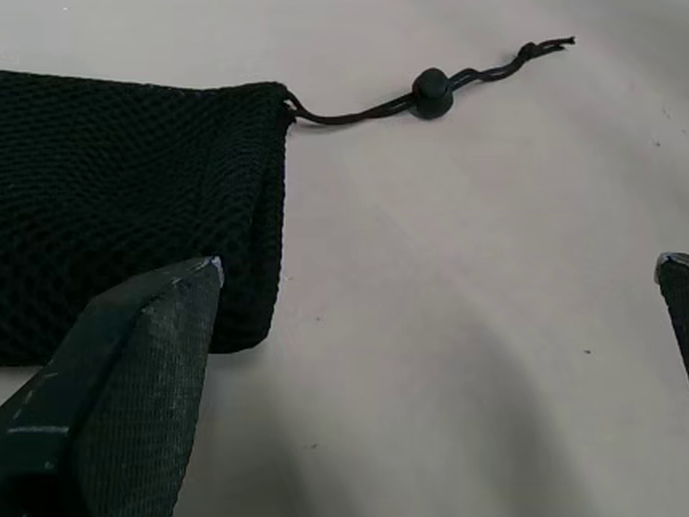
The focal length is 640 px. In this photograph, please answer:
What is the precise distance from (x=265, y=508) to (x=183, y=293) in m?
0.054

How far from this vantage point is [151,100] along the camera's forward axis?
0.172 metres

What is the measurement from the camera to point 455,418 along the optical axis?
0.139m

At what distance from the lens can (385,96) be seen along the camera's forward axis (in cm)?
21.2

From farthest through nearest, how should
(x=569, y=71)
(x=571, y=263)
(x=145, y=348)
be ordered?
1. (x=569, y=71)
2. (x=571, y=263)
3. (x=145, y=348)

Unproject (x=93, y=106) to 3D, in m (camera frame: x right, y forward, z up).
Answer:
(-0.066, 0.167, 0.040)

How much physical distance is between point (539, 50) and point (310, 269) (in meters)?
0.148

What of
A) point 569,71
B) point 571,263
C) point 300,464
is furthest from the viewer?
point 569,71

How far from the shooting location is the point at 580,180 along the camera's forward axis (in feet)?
0.657

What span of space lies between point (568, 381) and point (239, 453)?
78 mm

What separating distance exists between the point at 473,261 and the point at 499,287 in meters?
0.010

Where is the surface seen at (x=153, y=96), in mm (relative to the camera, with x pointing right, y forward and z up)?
(-52, 173, 44)

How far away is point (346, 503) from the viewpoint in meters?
0.124

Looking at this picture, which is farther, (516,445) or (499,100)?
(499,100)

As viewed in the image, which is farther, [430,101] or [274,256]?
[430,101]

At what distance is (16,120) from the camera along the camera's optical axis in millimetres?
160

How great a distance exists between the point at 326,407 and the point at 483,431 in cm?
3.5

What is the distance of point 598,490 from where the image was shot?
0.433 ft

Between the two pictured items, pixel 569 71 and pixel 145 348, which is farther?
pixel 569 71

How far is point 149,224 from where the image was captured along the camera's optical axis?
0.418 feet

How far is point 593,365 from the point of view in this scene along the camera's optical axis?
0.502ft

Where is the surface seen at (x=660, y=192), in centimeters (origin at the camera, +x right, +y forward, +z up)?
(10.5, 20.2, 2.2)

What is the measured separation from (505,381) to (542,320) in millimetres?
23
